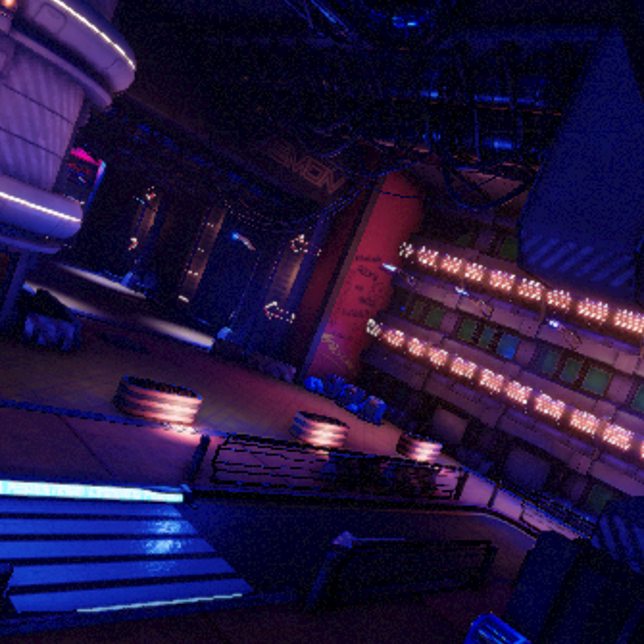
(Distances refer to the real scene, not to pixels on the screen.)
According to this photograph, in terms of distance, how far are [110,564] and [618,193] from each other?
11.4 metres

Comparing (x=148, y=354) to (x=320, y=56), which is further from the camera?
(x=148, y=354)

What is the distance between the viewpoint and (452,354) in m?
30.5

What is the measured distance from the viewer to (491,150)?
17.7m

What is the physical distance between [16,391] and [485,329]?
71.3ft

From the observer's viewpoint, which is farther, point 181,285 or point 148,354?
point 181,285

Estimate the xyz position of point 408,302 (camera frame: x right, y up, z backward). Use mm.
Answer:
(5128, 930, -35189)

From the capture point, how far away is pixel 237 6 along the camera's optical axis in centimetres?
2251

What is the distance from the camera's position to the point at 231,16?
77.6 feet

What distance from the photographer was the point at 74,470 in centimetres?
1262

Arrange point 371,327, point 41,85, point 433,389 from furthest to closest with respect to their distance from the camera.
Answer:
point 371,327, point 433,389, point 41,85

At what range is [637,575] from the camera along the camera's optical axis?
30.1 ft

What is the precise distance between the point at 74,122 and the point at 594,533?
18.0 metres

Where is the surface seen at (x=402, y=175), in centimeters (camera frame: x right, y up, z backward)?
(456, 761, -3381)

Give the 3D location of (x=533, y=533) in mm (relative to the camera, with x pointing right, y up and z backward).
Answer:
(7816, -7832, -21060)

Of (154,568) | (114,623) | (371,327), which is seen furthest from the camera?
(371,327)

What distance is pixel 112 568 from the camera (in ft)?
32.4

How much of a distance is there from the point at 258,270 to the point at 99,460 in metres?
25.2

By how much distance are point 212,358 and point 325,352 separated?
20.3ft

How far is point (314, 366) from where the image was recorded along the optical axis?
111ft

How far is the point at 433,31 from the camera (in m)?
14.4

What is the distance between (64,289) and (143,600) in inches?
1104

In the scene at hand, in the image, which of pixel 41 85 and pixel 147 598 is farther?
pixel 41 85
